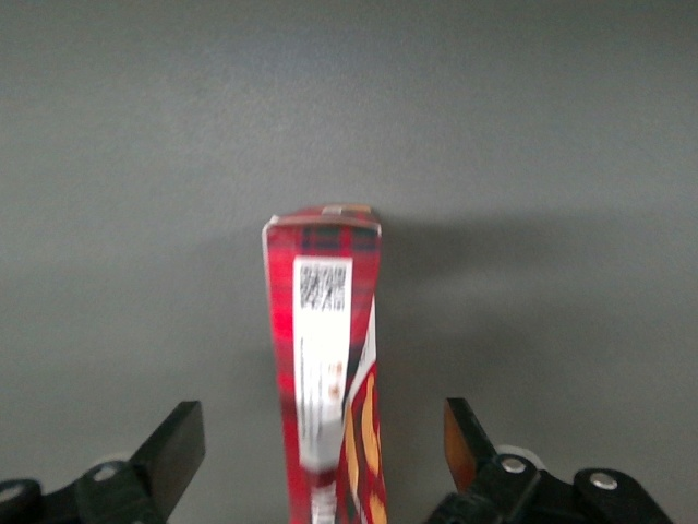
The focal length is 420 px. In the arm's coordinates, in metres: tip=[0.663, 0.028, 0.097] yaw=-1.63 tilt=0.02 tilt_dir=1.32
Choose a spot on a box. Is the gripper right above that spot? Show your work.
Box: at (322, 295)
Going straight down, the gripper lands at: (320, 403)
Error right in the picture ≈ 0.002 m
Error up in the picture ≈ 0.045 m
Picture right, in the arm's axes = (cos(yaw), sin(yaw)) = (cos(-1.63), sin(-1.63)) = (-0.059, -0.998)
Picture up, in the arm's axes = (-sin(yaw), cos(yaw)) = (0.998, -0.059)
Move = error right · picture right + error up · picture up = 0.002 · (-0.059, -0.998) + 0.045 · (0.998, -0.059) = (0.045, -0.005) m
Goal = tip + move = (0.663, 0.028) + (0.045, -0.005) = (0.708, 0.023) m
Length of the move = √(0.045² + (-0.005)²) = 0.045 m
Lined up (within 0.02 m)? 0.045 ≥ 0.02, so no
